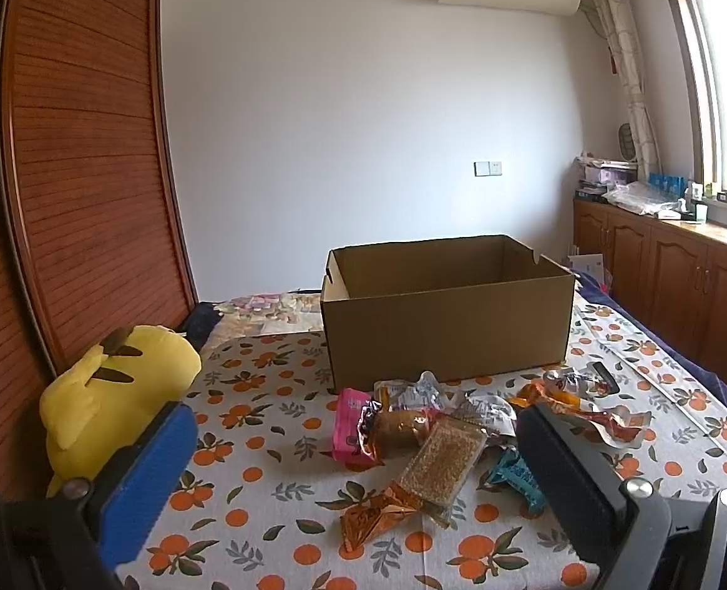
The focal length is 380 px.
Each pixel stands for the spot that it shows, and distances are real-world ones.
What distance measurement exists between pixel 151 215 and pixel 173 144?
1255 mm

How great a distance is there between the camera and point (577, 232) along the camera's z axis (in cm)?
215.1

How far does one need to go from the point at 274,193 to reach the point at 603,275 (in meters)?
1.953

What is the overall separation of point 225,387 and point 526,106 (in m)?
2.256

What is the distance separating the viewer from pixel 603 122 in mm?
1957

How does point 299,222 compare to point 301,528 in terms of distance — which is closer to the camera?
point 301,528

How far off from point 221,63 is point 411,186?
135.8 centimetres

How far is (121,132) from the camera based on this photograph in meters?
0.873

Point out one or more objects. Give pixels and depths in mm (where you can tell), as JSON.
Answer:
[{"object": "orange foil wrapper", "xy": [370, 516], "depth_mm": 263}, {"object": "teal packet", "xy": [518, 472]}, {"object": "pink packet", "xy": [349, 425], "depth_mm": 345}]

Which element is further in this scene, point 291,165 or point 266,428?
point 291,165

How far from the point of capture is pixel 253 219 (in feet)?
7.148

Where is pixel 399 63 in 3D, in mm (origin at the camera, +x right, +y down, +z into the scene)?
(204, -1307, 1878)

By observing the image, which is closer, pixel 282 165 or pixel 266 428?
pixel 266 428

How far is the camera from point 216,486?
12.41 inches

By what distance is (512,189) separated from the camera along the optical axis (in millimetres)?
2132

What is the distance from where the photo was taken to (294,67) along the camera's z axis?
6.145 feet

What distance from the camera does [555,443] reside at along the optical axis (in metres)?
0.085

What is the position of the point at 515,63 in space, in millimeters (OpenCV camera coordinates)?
(915, -1385, 1861)
